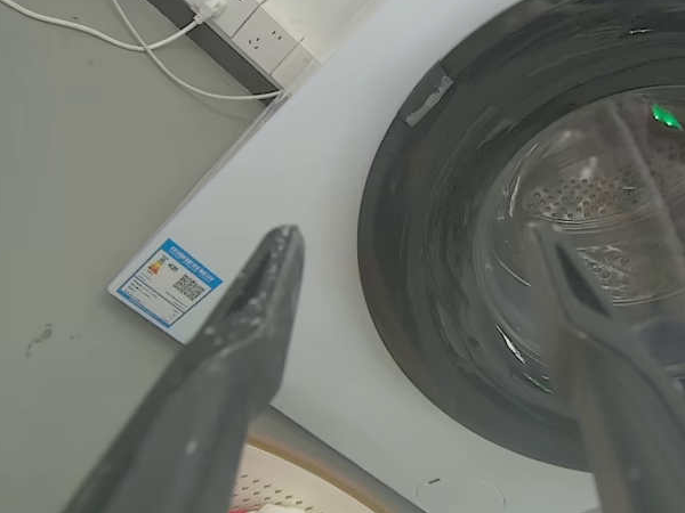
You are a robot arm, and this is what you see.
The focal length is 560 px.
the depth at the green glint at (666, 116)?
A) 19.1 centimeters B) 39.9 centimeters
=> B
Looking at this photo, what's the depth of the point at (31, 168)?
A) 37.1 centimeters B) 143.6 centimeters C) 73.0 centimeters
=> C
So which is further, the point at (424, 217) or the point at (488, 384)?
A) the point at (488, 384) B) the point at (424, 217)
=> A
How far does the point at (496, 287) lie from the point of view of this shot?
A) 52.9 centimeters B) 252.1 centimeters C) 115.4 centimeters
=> A
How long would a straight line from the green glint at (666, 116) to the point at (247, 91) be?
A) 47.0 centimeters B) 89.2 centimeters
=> B
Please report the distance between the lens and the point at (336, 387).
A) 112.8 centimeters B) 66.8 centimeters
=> B
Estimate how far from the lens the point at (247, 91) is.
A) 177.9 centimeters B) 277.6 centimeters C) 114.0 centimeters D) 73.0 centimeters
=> C
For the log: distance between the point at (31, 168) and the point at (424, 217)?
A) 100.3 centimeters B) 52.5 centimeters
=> B
